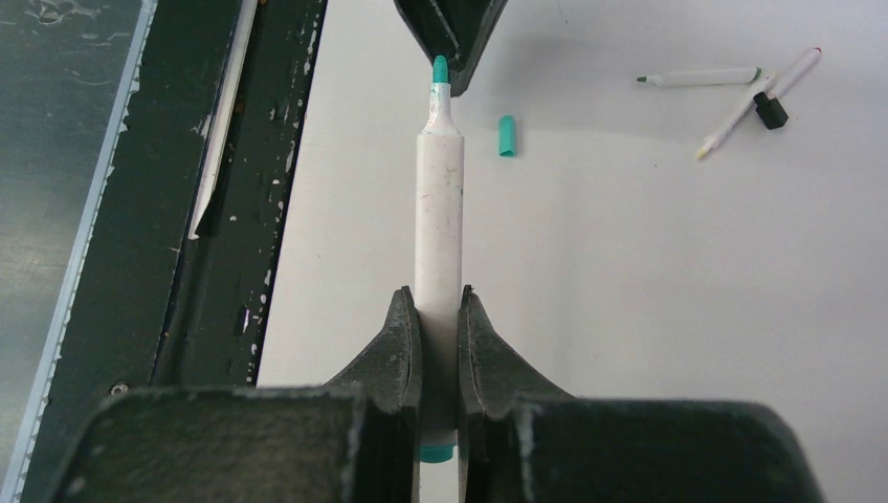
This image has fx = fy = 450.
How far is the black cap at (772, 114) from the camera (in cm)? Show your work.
True span ≈ 3.3 cm
Endpoints: (760, 94), (780, 127)
Apparent span = sqrt((780 - 760)^2 + (127 - 94)^2) = 39 px
Depth = focal length * true span / apparent span = 450 * 3.3 / 39 = 38.1 cm
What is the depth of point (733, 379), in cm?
33.2
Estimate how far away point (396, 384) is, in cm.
7.9
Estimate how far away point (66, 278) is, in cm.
29.0
